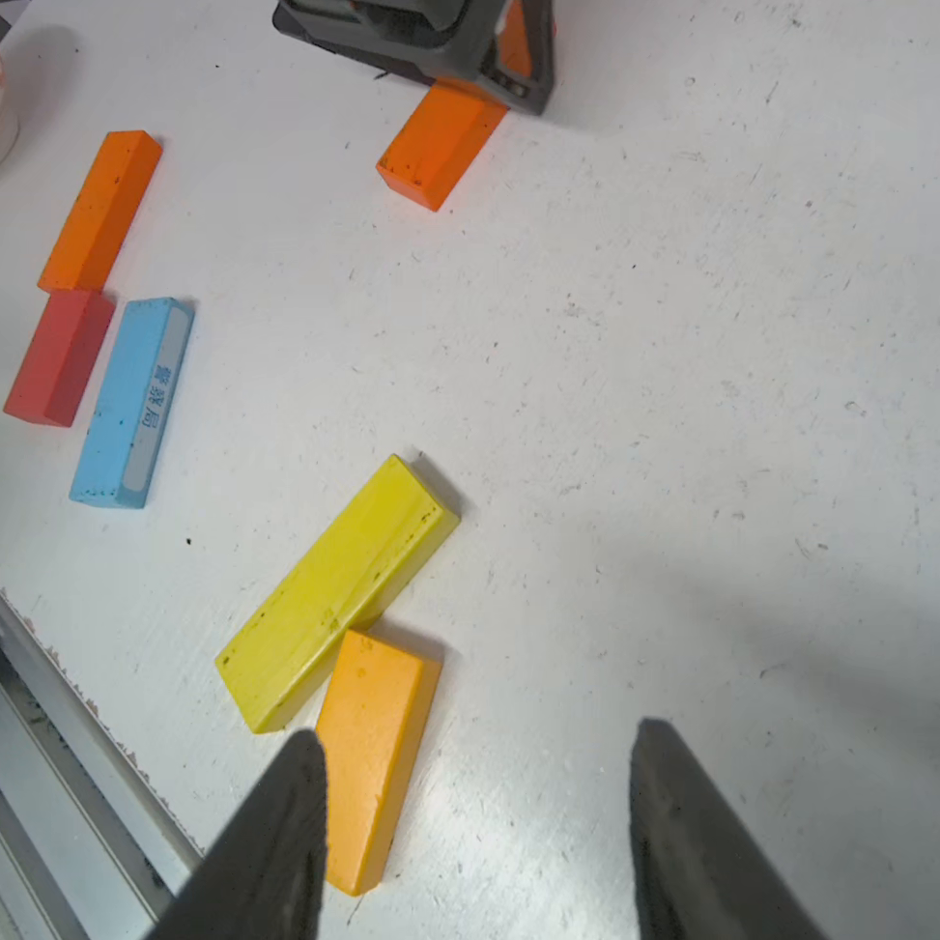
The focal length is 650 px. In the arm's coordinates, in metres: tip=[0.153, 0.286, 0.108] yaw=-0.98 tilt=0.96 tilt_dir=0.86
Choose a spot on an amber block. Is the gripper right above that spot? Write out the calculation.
Amber block: at (378, 754)
Going straight down, the gripper lands at: (573, 750)
Gap right in the image ≈ -0.053 m
Gap up in the image ≈ -0.002 m
Image right, in the arm's axes = (cos(yaw), sin(yaw)) = (cos(-0.98), sin(-0.98)) = (0.557, -0.830)
Image up, in the arm's axes = (-sin(yaw), cos(yaw)) = (0.830, 0.557)
Move = gap right × image right + gap up × image up = -0.053 × (0.557, -0.830) + (-0.002) × (0.830, 0.557) = (-0.031, 0.043) m
Target = tip + move = (0.153, 0.286) + (-0.031, 0.043) = (0.122, 0.329) m
Length of the move = √((-0.031)² + 0.043²) = 0.053 m
Lined up (within 0.02 m)? 0.053 ≥ 0.02, so no
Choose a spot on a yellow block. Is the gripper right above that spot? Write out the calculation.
Yellow block: at (336, 593)
Going straight down, the gripper lands at: (573, 750)
Gap right in the image ≈ -0.068 m
Gap up in the image ≈ 0.040 m
Image right, in the arm's axes = (cos(yaw), sin(yaw)) = (cos(-0.98), sin(-0.98)) = (0.557, -0.830)
Image up, in the arm's axes = (-sin(yaw), cos(yaw)) = (0.830, 0.557)
Move = gap right × image right + gap up × image up = -0.068 × (0.557, -0.830) + 0.040 × (0.830, 0.557) = (-0.005, 0.079) m
Target = tip + move = (0.153, 0.286) + (-0.005, 0.079) = (0.148, 0.365) m
Length of the move = √((-0.005)² + 0.079²) = 0.079 m
Lined up (within 0.02 m)? 0.079 ≥ 0.02, so no
